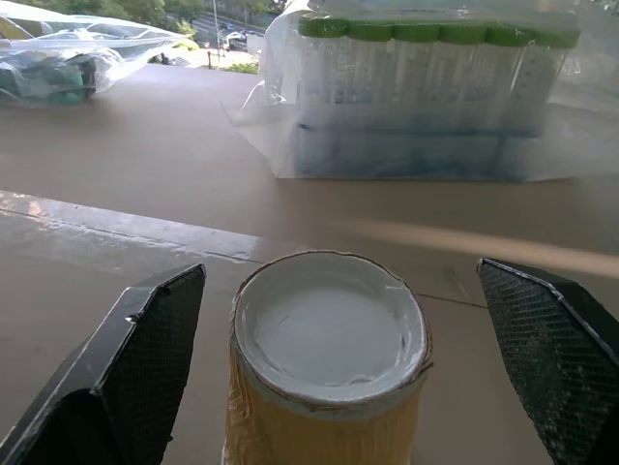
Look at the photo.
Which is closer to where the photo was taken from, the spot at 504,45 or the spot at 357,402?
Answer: spot at 357,402
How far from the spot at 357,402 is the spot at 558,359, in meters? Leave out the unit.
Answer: 0.038
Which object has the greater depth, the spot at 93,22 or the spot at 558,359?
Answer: spot at 93,22
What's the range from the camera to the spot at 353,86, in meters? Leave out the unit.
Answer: 0.290
